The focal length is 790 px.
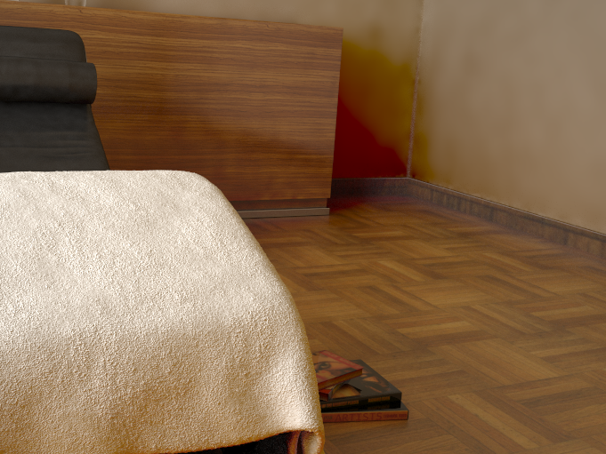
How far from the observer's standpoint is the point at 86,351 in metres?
1.14

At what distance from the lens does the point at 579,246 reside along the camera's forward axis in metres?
3.52

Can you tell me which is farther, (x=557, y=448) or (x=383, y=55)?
(x=383, y=55)

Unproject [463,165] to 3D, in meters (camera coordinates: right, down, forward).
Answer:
(0.83, -0.32, 4.13)

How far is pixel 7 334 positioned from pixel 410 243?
7.99ft

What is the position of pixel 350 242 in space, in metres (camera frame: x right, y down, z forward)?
(0.19, 0.06, 3.31)

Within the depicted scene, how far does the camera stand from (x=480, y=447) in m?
1.70

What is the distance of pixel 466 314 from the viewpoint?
8.29ft

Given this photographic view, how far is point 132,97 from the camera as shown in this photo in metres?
3.19

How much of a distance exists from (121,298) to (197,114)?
2221 millimetres

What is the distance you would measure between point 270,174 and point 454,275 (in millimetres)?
1043

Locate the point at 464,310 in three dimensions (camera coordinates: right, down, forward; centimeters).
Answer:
(51, 26, 256)

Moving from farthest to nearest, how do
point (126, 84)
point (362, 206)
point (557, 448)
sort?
point (362, 206) → point (126, 84) → point (557, 448)

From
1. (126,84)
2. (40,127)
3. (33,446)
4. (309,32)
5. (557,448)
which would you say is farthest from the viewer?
(309,32)

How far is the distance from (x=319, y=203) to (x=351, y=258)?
0.78m

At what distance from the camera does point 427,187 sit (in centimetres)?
439

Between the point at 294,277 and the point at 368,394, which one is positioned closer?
the point at 368,394

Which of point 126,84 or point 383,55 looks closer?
point 126,84

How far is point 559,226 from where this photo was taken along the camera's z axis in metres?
3.61

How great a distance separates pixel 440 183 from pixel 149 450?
10.9 ft

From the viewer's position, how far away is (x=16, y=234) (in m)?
1.27

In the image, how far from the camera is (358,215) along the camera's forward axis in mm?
3861

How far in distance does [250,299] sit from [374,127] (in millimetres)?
3155
